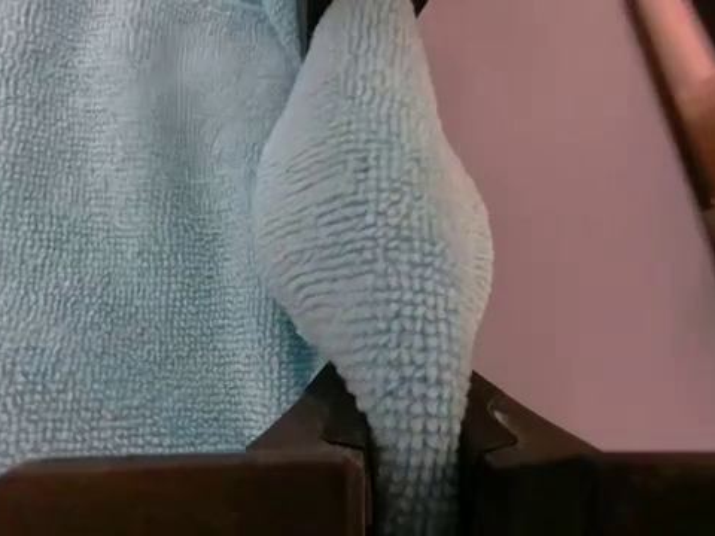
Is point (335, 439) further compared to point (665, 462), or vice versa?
point (335, 439)

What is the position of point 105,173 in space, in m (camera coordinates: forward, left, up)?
(0.126, 0.067, 0.025)

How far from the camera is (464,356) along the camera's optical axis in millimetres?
78

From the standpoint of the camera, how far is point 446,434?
0.220 ft

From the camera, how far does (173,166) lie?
133mm

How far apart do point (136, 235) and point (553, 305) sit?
15.2cm

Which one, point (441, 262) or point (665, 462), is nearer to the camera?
point (665, 462)

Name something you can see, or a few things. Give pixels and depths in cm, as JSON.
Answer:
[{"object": "towel", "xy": [419, 410], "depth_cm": 7.0}]

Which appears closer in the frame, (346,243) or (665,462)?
(665,462)

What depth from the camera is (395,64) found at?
8.7 cm

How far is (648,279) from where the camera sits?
0.223 metres

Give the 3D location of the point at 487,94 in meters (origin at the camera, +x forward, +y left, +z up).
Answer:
(0.199, -0.053, 0.071)

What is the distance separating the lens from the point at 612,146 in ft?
0.760

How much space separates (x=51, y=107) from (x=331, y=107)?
85 millimetres

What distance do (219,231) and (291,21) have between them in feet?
0.250

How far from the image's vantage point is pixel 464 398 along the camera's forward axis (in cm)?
7.2

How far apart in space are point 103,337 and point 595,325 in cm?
18.1

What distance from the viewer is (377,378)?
0.074 meters
